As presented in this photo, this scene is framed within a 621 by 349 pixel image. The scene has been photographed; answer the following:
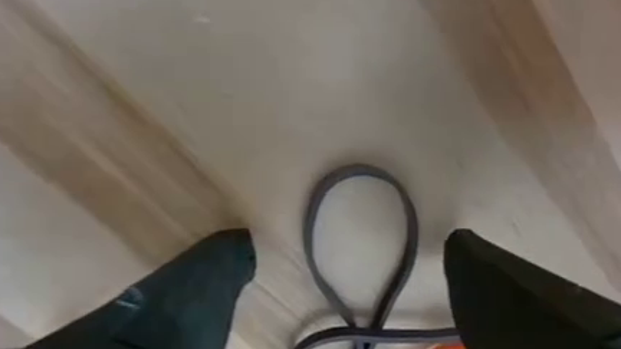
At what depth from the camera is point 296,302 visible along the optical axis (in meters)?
0.110

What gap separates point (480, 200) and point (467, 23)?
0.131ft

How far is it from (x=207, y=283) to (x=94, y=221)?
0.032 m

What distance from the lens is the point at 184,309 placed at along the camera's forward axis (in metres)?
0.069

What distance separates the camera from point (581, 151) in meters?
0.108

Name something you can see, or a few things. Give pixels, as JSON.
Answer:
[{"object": "dark brown rubber band", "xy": [354, 277]}]

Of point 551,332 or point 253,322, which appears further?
point 253,322

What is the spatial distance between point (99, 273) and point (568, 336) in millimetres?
87

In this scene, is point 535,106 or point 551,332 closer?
point 551,332

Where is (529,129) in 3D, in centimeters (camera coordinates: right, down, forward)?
(4.8, -1.0, 10.4)

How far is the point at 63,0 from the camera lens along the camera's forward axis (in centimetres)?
8.0

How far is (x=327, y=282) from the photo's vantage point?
10.9 centimetres

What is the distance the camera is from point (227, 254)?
0.304ft

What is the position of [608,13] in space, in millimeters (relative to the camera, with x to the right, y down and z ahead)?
(62, -33, 97)

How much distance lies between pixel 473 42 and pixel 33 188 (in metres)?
0.092

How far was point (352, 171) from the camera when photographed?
3.94 inches

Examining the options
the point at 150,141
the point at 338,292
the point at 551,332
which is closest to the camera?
the point at 551,332

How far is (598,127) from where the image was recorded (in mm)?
107
